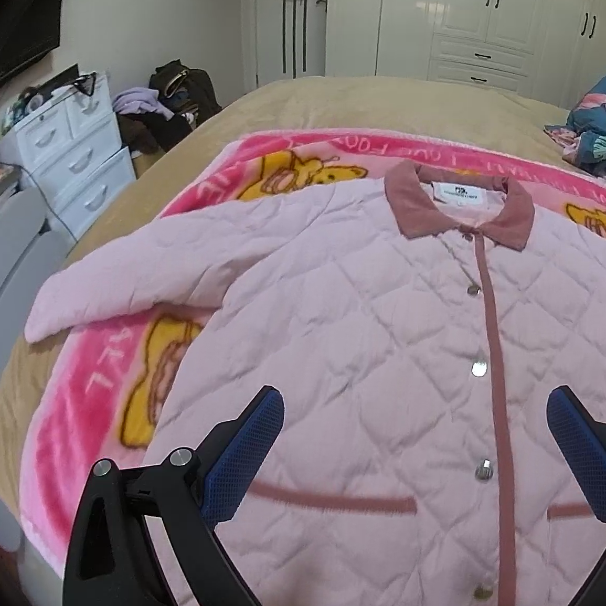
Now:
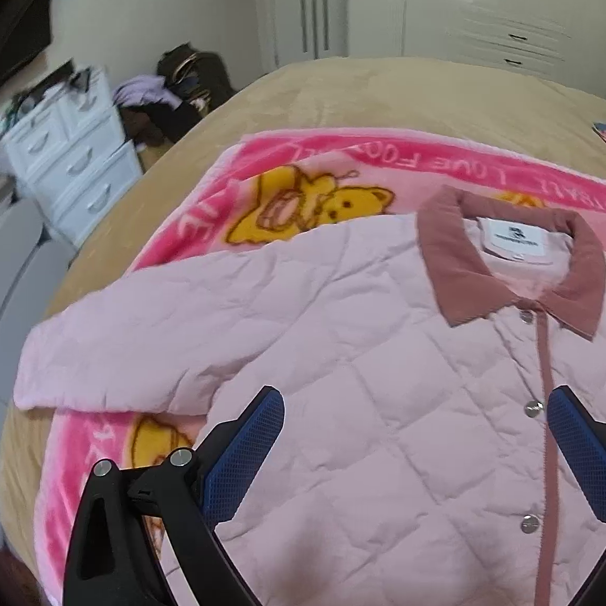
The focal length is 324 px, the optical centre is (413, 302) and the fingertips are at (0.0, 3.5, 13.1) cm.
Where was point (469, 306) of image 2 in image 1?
[422, 227]
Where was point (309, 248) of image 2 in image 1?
[305, 196]
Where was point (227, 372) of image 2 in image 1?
[243, 266]
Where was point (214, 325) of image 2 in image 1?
[232, 240]
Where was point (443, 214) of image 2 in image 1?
[404, 174]
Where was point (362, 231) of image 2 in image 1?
[345, 186]
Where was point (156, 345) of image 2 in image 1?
[184, 255]
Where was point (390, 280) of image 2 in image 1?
[365, 214]
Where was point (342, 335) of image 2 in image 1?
[330, 243]
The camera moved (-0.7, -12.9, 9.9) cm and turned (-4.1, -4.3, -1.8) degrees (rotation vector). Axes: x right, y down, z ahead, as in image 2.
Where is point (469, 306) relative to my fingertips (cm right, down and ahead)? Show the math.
Same point in image 1: (422, 227)
Lens distortion: small
Corrected for the turn = (422, 227) rotated by (4.1, 4.3, 1.8) degrees = (450, 202)
Shift in y = 202 - 306 = -104 px
Pixels from centre = 202 - 302 = -100 px
Depth = (focal length · move down - pixels from centre · move ahead) / shift = (324 · (-12.9) - (-100) · 9.9) / (-104) = (-4179.6 - (-990)) / (-104) = -3189.6 / (-104) = 30.7 cm
Right of the camera = (x - centre x) · depth / focal length = (469 - 413) · 30.7 / 324 = 5.3 cm
Down from the camera = (y - centre y) · depth / focal length = (306 - 302) · 30.7 / 324 = 0.4 cm
From the fingertips = (right, down, depth) - fingertips = (5.3, 0.4, 30.7) - (0.0, 3.5, 13.1) = (5.3, -3.1, 17.6) cm
Between the fingers? no
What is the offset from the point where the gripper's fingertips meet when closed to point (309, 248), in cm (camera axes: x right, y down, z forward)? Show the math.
Same point in image 1: (305, 196)
Lens distortion: too large to triangulate
Estimated depth ≈ 32.9 cm
Right of the camera ≈ -11.1 cm
Down from the camera ≈ -5.7 cm
From the fingertips = (right, down, depth) - fingertips = (-11.1, -5.7, 32.9) - (0.0, 3.5, 13.1) = (-11.1, -9.2, 19.8) cm
Between the fingers? no
